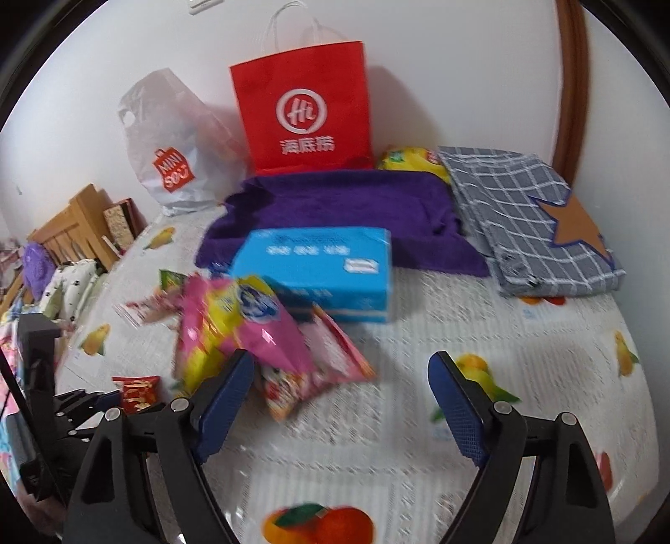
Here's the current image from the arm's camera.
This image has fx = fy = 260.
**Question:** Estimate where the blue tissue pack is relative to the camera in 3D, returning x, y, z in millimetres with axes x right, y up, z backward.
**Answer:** (-2, 13, -223)

